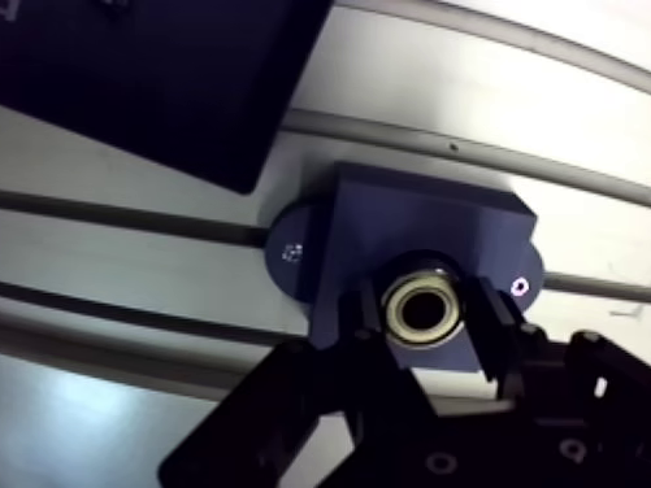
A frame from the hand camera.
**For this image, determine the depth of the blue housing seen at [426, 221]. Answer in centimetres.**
Roughly 17.2 centimetres.

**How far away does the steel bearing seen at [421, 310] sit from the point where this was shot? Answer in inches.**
Roughly 7.0 inches.

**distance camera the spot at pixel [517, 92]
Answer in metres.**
Roughly 0.176 metres.

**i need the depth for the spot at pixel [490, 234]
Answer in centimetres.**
Roughly 17.5 centimetres.

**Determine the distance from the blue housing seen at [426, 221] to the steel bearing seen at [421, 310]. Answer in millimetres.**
Roughly 33 millimetres.

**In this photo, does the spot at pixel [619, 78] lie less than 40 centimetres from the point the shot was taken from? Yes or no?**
Yes.

